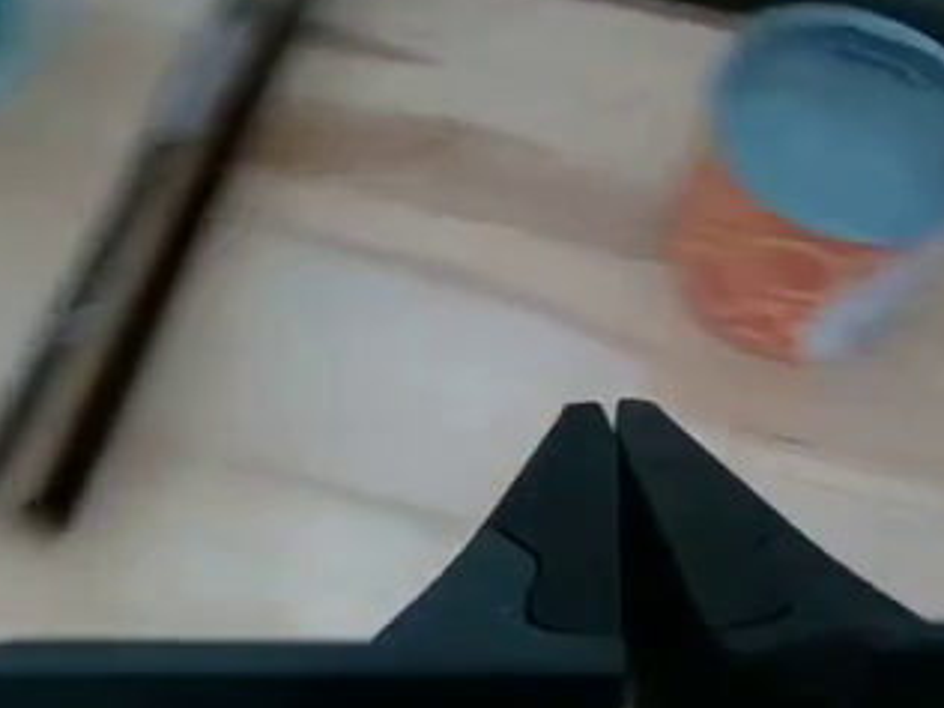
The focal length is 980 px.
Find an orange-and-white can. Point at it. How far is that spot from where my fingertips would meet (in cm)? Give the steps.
Where the fingertips would meet: at (600, 455), depth ≈ 10.9 cm
Orange-and-white can: at (837, 183), depth ≈ 22.2 cm
Forward = object depth - fingertip depth = 22.2 - 10.9 = 11.3 cm
Right of the fingertips ≈ 6.5 cm
Down from the fingertips ≈ -4.3 cm
Total distance = sqrt(forward^2 + right^2 + down^2) = sqrt(11.3^2 + 6.5^2 + (-4.3)^2) = 13.7 cm
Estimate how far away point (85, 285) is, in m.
0.214
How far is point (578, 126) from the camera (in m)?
0.289
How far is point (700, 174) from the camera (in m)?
0.236
